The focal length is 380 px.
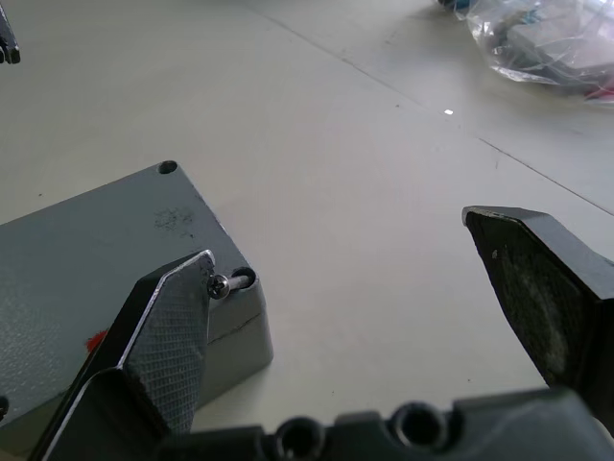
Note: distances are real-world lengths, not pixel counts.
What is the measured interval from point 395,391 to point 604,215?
0.153 m

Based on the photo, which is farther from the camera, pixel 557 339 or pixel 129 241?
pixel 129 241

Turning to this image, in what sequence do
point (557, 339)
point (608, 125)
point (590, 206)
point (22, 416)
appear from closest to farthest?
1. point (557, 339)
2. point (22, 416)
3. point (590, 206)
4. point (608, 125)

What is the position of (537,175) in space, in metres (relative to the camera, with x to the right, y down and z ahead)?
(0.135, -0.031, 0.216)

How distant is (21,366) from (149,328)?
0.204ft

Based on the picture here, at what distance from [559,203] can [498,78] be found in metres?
0.138

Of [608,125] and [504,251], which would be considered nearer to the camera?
[504,251]

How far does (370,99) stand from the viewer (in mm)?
270

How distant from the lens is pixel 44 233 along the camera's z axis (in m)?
0.125

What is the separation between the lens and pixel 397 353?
0.144 metres

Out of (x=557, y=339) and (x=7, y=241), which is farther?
(x=7, y=241)

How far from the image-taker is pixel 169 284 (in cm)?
7.9

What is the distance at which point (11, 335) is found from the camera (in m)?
0.105

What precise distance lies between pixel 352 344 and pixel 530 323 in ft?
0.270

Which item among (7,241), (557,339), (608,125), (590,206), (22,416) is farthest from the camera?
(608,125)

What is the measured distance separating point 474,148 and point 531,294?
17.9 cm

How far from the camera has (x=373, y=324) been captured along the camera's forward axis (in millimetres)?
153

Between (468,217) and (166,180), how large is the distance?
0.108m

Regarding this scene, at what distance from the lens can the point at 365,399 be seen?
0.136 meters

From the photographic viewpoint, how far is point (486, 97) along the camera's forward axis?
0.271 meters

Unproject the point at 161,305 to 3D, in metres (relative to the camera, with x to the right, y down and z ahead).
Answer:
(-0.029, 0.015, 0.074)

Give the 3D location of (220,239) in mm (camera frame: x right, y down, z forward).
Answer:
(-29, 4, 126)

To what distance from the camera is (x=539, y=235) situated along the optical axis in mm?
72
